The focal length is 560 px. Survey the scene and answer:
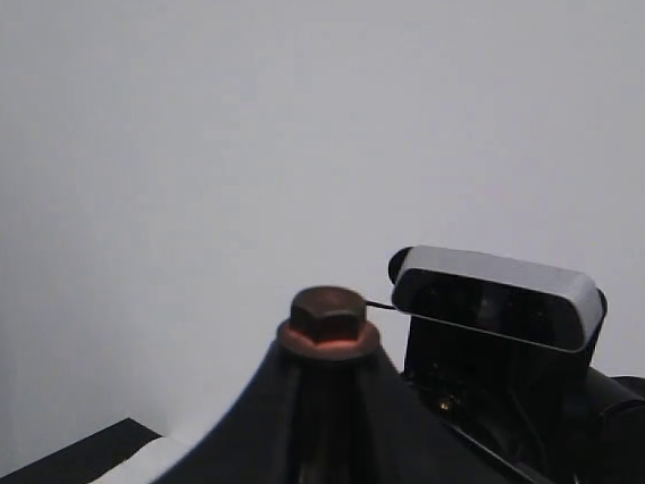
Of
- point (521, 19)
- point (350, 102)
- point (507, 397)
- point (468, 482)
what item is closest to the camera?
point (468, 482)

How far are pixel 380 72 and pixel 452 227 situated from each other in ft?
0.652

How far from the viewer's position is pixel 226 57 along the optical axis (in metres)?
0.713

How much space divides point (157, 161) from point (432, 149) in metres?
0.385

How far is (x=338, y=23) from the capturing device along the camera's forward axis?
0.656m

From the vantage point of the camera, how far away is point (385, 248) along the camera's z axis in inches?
27.01

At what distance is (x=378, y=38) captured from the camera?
643mm

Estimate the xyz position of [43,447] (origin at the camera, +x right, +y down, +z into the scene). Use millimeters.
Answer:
(-472, 347, 963)

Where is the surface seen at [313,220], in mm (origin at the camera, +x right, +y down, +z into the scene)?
(-11, -27, 715)

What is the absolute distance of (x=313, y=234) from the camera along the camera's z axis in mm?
718

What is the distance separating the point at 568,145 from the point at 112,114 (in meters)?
0.594

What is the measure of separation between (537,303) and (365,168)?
1.573ft

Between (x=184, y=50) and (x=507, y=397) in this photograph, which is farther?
(x=184, y=50)

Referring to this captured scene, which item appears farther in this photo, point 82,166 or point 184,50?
point 82,166

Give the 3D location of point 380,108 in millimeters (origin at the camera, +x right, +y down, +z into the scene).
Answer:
(69, -158, 658)

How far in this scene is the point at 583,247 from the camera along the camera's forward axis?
24.12 inches

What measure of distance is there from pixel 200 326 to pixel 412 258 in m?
0.631

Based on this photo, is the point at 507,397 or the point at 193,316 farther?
the point at 193,316

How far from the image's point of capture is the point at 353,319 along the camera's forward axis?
10.3 cm

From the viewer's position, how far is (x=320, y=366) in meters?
0.099

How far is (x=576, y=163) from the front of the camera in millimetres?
598

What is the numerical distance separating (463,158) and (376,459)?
23.20 inches

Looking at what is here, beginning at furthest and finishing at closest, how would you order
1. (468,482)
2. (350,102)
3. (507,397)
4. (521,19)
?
(350,102)
(521,19)
(507,397)
(468,482)
